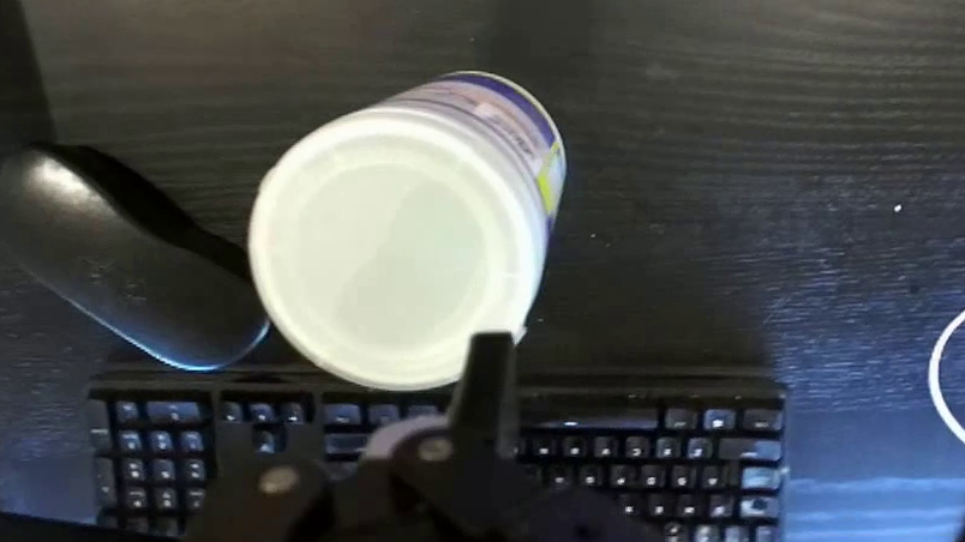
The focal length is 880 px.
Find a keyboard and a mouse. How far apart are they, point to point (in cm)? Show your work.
Keyboard: pixel (670, 440), depth ≈ 54.6 cm
Mouse: pixel (94, 230), depth ≈ 49.8 cm
Gap in the image plane ≈ 35.3 cm
Depth gap = 54.6 - 49.8 = 4.8 cm
Distance = √(gap in the image plane² + depth gap²) = √(35.3² + 4.8²) = 35.6 cm
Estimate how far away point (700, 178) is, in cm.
52.8
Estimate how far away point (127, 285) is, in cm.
50.4
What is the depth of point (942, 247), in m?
0.540
